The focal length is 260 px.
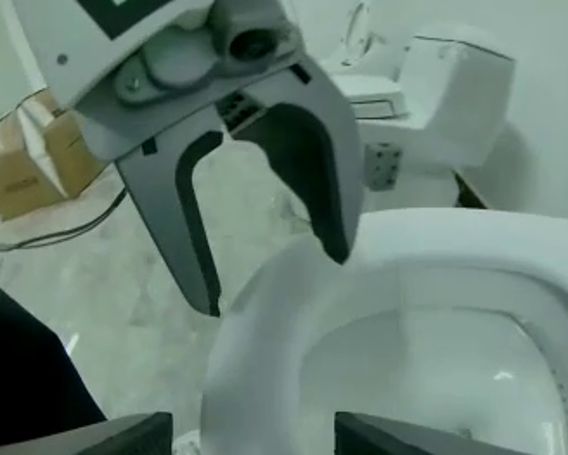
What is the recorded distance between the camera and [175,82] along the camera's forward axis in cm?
9.1

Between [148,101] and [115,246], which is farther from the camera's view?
[115,246]

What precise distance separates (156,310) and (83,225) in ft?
2.416

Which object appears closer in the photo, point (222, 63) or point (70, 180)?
point (222, 63)

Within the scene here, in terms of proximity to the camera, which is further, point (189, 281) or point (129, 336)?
point (129, 336)

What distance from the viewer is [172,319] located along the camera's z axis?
2.156ft

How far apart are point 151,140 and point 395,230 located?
202 millimetres

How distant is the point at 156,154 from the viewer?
105 millimetres

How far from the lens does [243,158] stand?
1.414 m

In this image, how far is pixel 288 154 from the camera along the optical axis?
0.164 m

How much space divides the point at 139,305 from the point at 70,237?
658mm

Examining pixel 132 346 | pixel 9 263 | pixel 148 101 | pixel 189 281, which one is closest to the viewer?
pixel 148 101

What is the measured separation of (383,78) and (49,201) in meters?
1.726

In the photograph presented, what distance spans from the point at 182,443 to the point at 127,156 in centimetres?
53.4

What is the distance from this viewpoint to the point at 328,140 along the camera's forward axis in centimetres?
13.9

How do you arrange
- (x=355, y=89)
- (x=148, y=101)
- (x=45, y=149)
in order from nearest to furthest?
1. (x=148, y=101)
2. (x=355, y=89)
3. (x=45, y=149)

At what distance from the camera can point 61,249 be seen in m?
0.944

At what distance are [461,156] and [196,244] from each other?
78.2cm

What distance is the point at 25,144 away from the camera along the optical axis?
1005 millimetres

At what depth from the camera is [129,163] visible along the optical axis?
101mm

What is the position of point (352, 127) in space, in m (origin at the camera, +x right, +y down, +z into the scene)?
(0.037, -0.054, 0.142)

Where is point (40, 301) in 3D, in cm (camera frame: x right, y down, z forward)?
(-92.6, 23.8, 73.1)

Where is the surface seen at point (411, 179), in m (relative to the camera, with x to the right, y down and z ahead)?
(0.372, -0.151, 0.761)
